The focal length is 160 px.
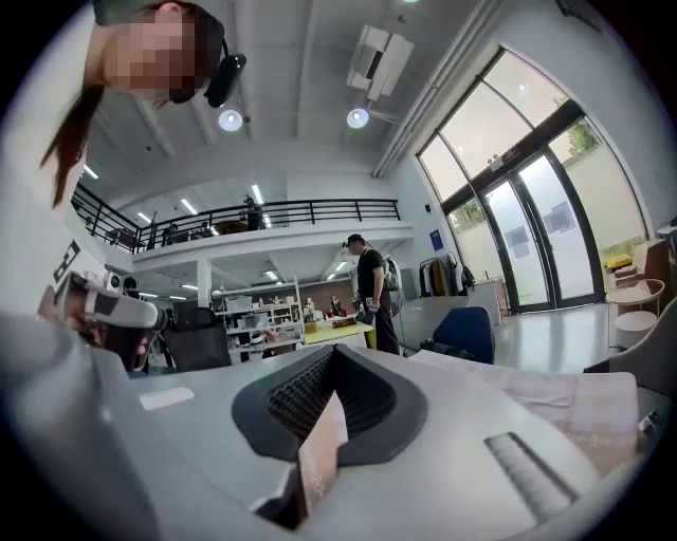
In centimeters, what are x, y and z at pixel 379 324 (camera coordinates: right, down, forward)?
(47.9, 65.4, 174.0)

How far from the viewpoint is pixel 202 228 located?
3.597 m

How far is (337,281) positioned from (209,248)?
5748 millimetres

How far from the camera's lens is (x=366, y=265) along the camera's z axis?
187.1cm

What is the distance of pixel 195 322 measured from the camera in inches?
39.30

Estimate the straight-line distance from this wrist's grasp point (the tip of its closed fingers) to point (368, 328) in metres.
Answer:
1.522

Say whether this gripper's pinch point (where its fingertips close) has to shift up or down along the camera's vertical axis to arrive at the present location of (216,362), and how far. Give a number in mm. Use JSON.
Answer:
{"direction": "down", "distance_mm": 685}

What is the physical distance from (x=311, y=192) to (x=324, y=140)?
2101 millimetres

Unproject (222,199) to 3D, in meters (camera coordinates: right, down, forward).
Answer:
(-4.926, -2.961, 5.696)

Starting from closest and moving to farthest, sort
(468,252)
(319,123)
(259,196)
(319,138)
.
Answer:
(468,252)
(319,123)
(319,138)
(259,196)

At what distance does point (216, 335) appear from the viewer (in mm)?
1074

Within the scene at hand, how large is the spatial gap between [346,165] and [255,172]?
2.846 metres

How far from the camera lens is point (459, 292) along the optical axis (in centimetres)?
266.6

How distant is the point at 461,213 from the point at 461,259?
1051 millimetres

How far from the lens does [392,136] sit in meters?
3.911

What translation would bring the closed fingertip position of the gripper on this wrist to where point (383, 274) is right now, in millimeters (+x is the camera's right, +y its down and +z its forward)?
(521, 17, 1634)

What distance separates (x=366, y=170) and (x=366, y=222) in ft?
7.354

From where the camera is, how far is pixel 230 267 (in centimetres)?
463.3

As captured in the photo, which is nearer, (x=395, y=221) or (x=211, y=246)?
(x=211, y=246)

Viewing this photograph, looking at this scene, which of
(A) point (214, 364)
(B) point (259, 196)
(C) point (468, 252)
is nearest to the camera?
(A) point (214, 364)

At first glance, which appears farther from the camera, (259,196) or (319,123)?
(259,196)

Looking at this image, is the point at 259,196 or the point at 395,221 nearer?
the point at 395,221

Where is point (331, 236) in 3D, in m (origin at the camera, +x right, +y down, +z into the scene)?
(-0.137, -0.758, 3.752)

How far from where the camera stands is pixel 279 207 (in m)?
4.016

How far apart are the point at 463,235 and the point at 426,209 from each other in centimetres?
109.9

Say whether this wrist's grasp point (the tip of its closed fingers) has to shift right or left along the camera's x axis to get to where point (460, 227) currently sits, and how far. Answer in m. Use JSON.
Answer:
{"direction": "right", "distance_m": 2.859}

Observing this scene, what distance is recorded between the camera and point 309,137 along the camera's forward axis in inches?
168.95
